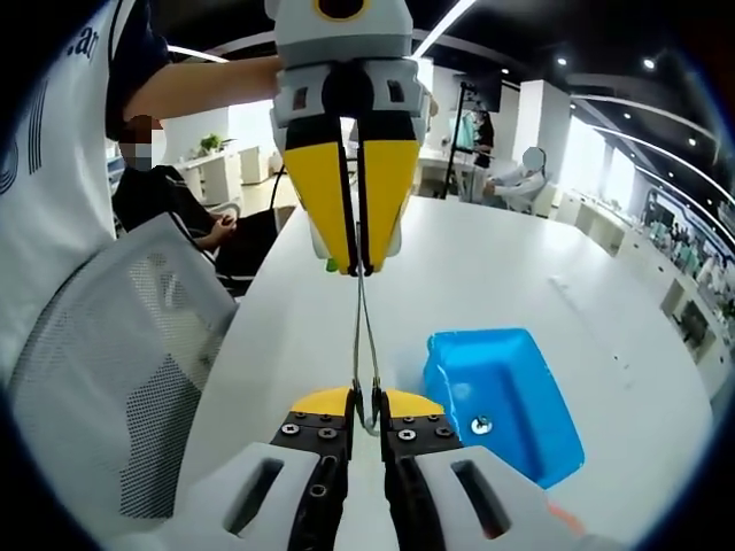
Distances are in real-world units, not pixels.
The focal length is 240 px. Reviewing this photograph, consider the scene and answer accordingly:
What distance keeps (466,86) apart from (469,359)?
2.047 meters

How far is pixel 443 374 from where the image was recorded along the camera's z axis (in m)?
0.179

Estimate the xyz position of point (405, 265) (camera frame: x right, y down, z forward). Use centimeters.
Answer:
(6.2, -2.5, 41.2)

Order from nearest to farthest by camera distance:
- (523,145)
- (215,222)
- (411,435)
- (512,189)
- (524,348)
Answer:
1. (411,435)
2. (524,348)
3. (215,222)
4. (512,189)
5. (523,145)

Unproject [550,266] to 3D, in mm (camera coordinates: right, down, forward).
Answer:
(431, -32, 462)

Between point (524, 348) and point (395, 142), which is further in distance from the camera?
point (524, 348)

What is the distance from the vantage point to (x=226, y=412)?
177mm

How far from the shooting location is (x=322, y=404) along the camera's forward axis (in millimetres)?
87

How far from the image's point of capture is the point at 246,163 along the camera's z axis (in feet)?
10.893

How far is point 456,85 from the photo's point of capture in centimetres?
142.0

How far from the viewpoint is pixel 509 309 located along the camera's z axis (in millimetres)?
331

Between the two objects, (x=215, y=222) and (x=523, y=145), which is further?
(x=523, y=145)

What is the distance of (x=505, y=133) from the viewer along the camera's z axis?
10.722 feet

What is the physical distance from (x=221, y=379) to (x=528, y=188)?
2409mm

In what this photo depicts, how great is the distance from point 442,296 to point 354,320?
0.139 meters

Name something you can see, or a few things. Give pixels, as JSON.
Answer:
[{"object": "tweezers", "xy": [362, 334]}]

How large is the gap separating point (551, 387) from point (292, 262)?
1.320 ft

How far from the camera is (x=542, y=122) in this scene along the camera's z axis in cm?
255.3
